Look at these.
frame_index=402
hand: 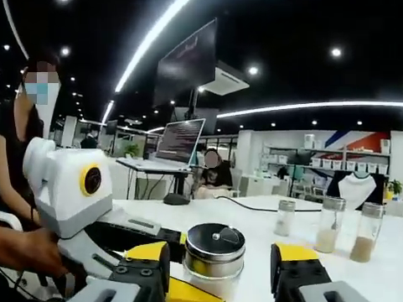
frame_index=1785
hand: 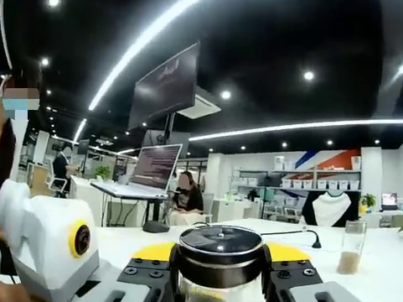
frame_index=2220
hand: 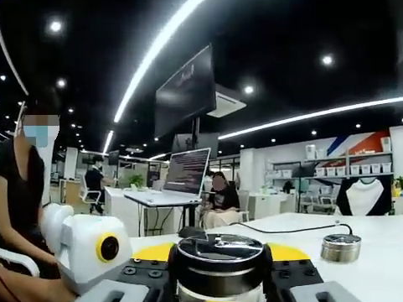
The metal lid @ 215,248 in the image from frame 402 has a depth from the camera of 0.3 ft.
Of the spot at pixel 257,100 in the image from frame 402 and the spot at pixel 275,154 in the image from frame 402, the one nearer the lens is the spot at pixel 257,100 in the image from frame 402.
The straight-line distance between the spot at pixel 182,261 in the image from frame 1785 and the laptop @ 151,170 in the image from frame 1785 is 2.7 ft.
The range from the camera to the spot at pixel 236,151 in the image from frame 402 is 19.1 ft.
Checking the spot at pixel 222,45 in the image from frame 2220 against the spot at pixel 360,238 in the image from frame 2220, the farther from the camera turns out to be the spot at pixel 222,45 in the image from frame 2220.
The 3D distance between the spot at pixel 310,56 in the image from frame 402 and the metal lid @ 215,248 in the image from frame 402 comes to 10.6 ft.
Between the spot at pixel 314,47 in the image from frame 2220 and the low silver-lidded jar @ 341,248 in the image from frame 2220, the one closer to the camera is the low silver-lidded jar @ 341,248 in the image from frame 2220.
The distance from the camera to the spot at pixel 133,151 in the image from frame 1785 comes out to 17.9 ft.
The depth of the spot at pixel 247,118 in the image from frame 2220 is 15.0 ft.
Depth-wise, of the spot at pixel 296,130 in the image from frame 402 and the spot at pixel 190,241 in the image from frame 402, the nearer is the spot at pixel 190,241 in the image from frame 402.
